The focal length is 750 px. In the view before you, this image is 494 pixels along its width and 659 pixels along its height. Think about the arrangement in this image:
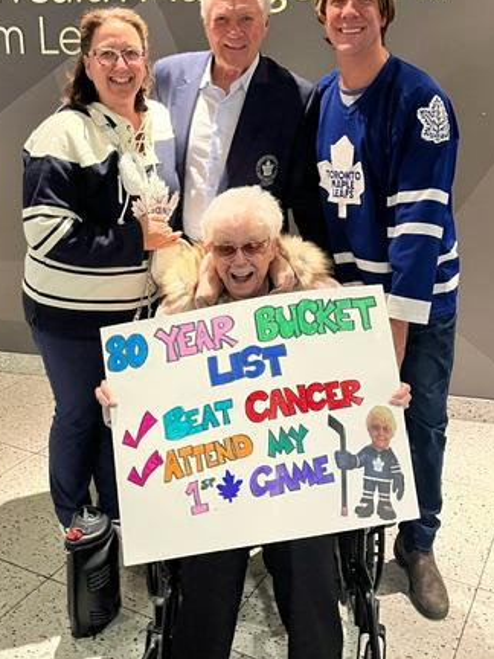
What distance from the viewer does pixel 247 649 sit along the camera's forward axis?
2.10m

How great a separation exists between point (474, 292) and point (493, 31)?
1.09 meters

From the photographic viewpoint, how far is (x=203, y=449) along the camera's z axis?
161cm

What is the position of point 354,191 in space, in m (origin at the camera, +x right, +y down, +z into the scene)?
(0.28, -0.36, 1.97)

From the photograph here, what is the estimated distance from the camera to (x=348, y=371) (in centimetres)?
165

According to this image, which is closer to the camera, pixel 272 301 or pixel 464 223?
pixel 272 301

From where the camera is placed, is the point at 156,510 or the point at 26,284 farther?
the point at 26,284

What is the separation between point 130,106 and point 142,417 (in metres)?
0.89

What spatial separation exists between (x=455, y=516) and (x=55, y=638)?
1449mm

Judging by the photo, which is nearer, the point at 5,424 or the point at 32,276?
the point at 32,276

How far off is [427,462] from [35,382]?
2.33 meters

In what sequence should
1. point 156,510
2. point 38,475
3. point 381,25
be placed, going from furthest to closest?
point 38,475, point 381,25, point 156,510

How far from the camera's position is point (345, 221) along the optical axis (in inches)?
80.0

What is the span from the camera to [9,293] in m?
3.95

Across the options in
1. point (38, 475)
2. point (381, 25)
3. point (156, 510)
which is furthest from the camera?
point (38, 475)

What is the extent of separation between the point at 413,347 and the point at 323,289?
54 cm

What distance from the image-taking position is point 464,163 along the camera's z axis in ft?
10.5

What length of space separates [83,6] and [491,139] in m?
1.93

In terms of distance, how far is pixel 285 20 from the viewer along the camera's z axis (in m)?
3.19

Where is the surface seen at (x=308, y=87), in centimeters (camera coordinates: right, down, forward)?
(17, -69, 212)

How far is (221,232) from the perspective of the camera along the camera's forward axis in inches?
66.0

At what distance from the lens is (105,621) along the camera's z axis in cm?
215

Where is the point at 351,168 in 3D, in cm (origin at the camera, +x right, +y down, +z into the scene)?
(27, -42, 196)
